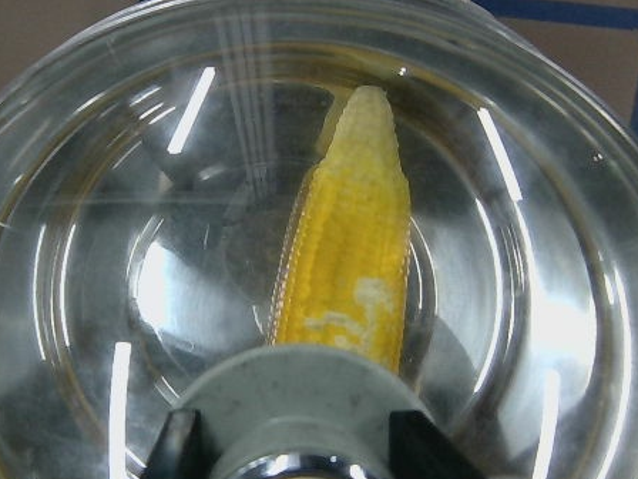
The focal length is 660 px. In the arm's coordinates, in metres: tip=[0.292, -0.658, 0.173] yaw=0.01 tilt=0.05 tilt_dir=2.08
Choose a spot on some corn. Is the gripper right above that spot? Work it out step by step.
Corn: at (339, 288)
Spot straight below the gripper: (295, 442)
Error right in the image ≈ 0.020 m
Error up in the image ≈ 0.022 m
Image right, in the arm's axes = (cos(yaw), sin(yaw)) = (cos(0.01), sin(0.01)) = (1.000, 0.010)
Image up, in the arm's axes = (-sin(yaw), cos(yaw)) = (-0.010, 1.000)
Move = error right × image right + error up × image up = 0.020 × (1.000, 0.010) + 0.022 × (-0.010, 1.000) = (0.020, 0.022) m
Target = tip + move = (0.292, -0.658) + (0.020, 0.022) = (0.312, -0.636) m
Length of the move = √(0.020² + 0.022²) = 0.030 m
Lined up (within 0.02 m)? 0.030 ≥ 0.02, so no
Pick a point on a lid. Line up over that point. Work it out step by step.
Lid: at (80, 260)
Spot straight below the gripper: (295, 442)
Error right in the image ≈ -0.083 m
Error up in the image ≈ 0.028 m
Image right, in the arm's axes = (cos(yaw), sin(yaw)) = (cos(0.01), sin(0.01)) = (1.000, 0.010)
Image up, in the arm's axes = (-sin(yaw), cos(yaw)) = (-0.010, 1.000)
Move = error right × image right + error up × image up = -0.083 × (1.000, 0.010) + 0.028 × (-0.010, 1.000) = (-0.083, 0.027) m
Target = tip + move = (0.292, -0.658) + (-0.083, 0.027) = (0.209, -0.631) m
Length of the move = √((-0.083)² + 0.027²) = 0.087 m
Lined up before the move (within 0.02 m)? 0.087 ≥ 0.02, so no
